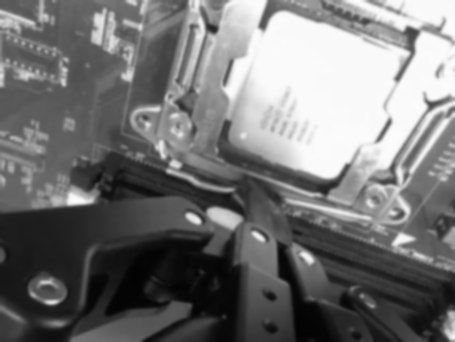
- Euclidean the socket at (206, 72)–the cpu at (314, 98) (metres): 0.033
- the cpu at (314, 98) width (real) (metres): 0.044
